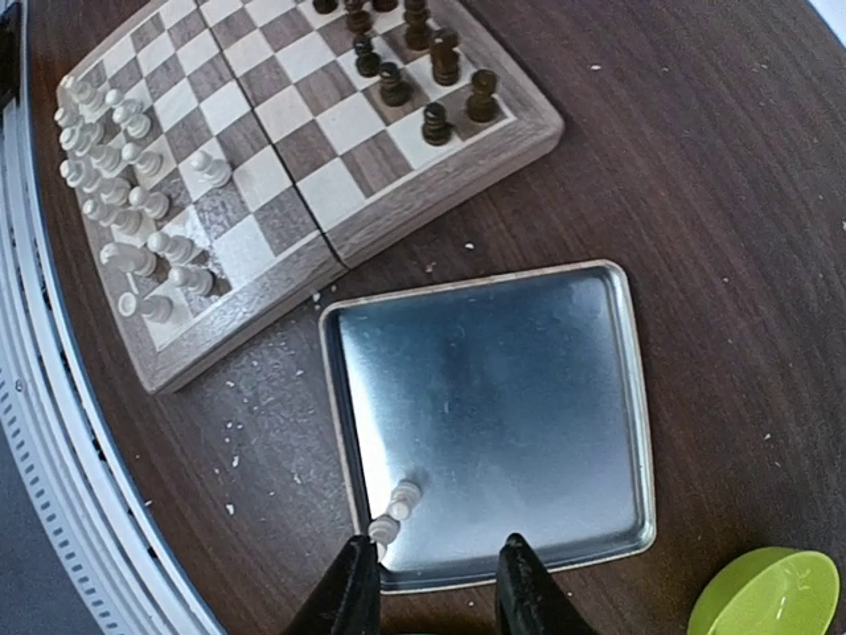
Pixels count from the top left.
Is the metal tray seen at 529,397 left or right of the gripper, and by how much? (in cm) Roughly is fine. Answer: right: 5 cm
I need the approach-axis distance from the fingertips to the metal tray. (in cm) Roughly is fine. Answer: around 14 cm
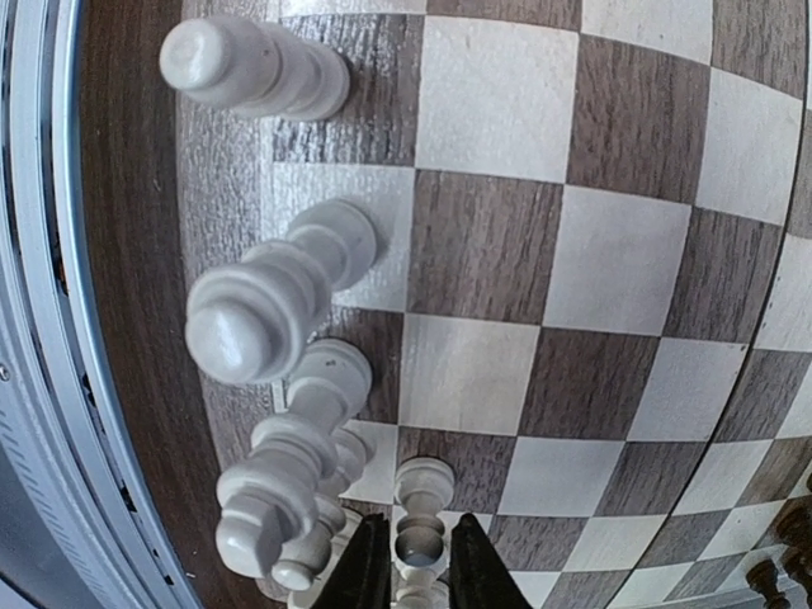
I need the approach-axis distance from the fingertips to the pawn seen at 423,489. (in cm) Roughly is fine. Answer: around 1 cm
